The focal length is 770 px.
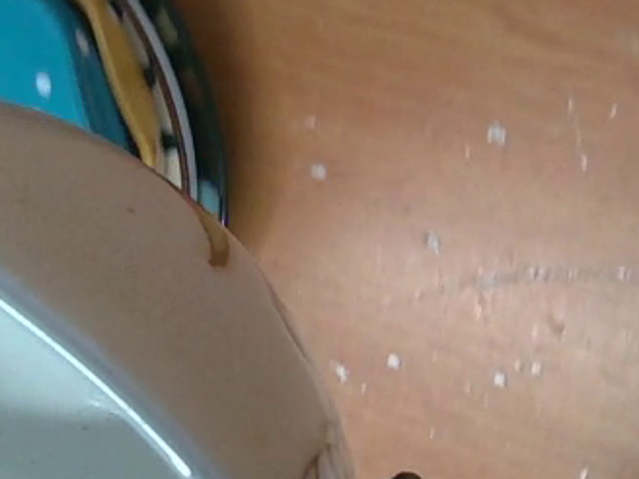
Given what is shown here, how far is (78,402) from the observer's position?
115mm

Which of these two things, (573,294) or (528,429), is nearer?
(573,294)

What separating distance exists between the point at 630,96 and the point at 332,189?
106mm

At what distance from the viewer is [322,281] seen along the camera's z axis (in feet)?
0.975

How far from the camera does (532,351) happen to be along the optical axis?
26.7 cm

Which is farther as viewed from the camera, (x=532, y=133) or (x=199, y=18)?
(x=199, y=18)

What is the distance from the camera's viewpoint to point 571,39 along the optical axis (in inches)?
8.64

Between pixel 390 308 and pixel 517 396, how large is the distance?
0.056m

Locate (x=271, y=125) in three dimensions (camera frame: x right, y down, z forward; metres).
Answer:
(-0.017, -0.042, 0.279)

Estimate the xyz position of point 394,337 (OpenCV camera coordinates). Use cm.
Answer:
(2.9, 3.8, 29.2)

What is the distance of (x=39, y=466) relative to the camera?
12.0 cm

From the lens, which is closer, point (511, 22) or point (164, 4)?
point (511, 22)

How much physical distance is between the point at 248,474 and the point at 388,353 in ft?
0.804

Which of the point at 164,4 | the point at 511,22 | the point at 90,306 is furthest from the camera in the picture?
the point at 164,4

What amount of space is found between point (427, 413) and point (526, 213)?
3.80 inches

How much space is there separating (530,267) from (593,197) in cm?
3.3

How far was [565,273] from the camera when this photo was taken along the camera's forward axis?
0.249 meters

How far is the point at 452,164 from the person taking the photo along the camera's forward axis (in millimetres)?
253

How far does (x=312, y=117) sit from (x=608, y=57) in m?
0.101

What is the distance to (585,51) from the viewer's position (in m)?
0.219

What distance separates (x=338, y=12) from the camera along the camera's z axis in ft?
0.819

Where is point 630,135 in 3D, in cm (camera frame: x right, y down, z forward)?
(9.1, -3.1, 22.2)

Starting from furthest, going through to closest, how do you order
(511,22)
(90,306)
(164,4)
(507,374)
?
(507,374), (164,4), (511,22), (90,306)
